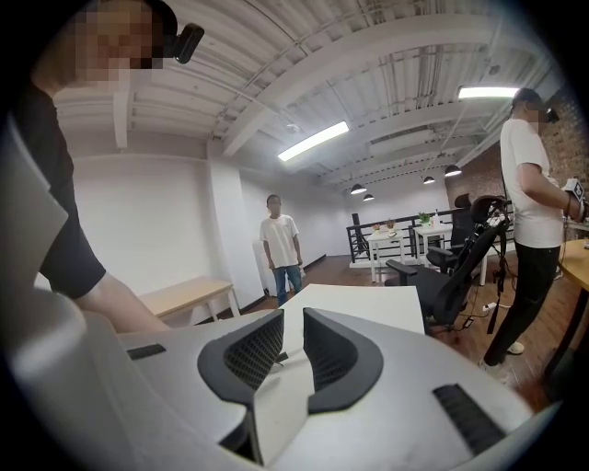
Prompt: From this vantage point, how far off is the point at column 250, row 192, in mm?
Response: Looks like 2784 mm.

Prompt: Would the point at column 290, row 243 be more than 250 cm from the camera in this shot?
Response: No.

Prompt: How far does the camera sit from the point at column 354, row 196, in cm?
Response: Looks like 604.3 cm.

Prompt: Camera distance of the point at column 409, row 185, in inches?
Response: It's 186.0 in away.

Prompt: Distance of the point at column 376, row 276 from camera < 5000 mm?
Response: Yes.

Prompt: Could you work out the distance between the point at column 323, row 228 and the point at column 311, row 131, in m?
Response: Just about 3.319 m.

